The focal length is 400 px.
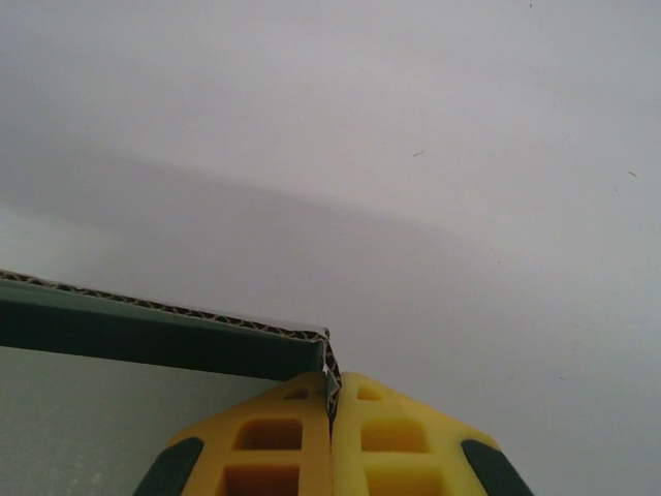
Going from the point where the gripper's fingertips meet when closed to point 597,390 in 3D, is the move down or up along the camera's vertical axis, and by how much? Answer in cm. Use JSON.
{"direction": "down", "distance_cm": 4.2}

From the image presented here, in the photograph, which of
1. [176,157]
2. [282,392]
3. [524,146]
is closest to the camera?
[282,392]

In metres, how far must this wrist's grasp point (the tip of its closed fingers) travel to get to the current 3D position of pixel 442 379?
0.135

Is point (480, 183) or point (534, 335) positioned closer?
point (534, 335)

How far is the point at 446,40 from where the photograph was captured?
1.036 ft

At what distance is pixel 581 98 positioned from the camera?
30.7cm

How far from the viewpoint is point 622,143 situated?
0.962ft

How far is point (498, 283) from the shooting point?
237 millimetres

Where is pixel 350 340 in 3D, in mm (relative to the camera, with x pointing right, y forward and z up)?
(9, 214, -49)

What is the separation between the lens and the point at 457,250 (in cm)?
24.3

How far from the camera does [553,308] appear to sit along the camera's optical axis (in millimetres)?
235

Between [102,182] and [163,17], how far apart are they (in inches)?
5.63

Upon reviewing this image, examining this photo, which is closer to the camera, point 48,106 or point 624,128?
point 48,106

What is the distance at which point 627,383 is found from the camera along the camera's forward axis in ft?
0.727

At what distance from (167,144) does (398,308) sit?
17.2 centimetres

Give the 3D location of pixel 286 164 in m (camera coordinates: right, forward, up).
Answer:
(-0.029, 0.253, 0.052)

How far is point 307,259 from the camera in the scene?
0.753 ft

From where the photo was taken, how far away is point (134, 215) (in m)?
0.229

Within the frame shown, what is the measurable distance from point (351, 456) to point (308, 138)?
8.96 inches

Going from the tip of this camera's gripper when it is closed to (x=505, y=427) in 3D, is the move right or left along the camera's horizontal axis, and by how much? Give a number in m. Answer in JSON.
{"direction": "right", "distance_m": 0.088}

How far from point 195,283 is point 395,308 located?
0.110 m

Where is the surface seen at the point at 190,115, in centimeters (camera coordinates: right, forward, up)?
(-9.2, 26.0, 8.6)

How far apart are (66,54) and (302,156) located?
0.578 feet

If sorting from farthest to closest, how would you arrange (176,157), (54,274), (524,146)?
(524,146), (176,157), (54,274)

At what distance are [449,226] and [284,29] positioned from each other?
0.193 metres

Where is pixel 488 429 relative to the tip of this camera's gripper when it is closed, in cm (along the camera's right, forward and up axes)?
(7.8, 11.0, -5.7)

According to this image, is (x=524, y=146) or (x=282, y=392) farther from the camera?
(x=524, y=146)
